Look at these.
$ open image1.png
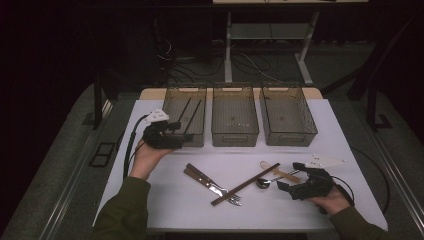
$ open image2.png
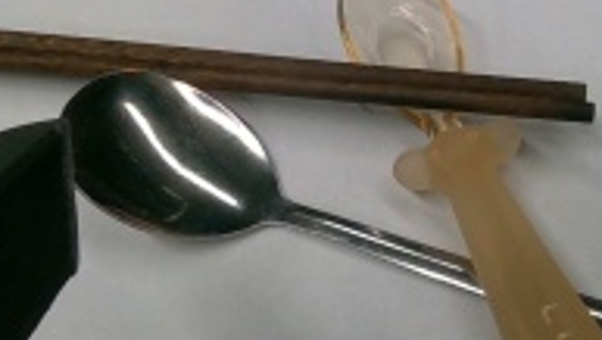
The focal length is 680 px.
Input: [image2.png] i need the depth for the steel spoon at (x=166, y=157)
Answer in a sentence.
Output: Relative to the camera, the steel spoon at (x=166, y=157) sits at a depth of 14.7 cm.
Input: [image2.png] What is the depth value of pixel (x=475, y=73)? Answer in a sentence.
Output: The distance from the camera to pixel (x=475, y=73) is 16.0 cm.
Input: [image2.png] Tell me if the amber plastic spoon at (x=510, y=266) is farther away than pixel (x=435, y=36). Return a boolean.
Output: false
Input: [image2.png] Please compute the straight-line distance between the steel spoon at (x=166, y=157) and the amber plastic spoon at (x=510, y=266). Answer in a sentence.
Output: The estimated distance from the amber plastic spoon at (x=510, y=266) to the steel spoon at (x=166, y=157) is 7.3 cm.
